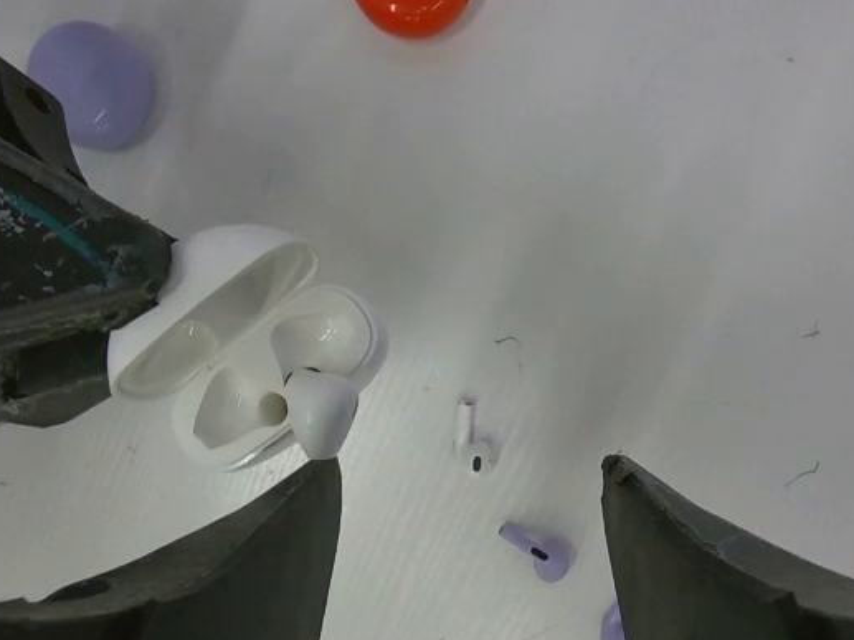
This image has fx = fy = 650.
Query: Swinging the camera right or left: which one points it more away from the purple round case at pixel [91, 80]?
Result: right
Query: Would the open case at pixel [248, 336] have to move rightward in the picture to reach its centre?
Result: yes
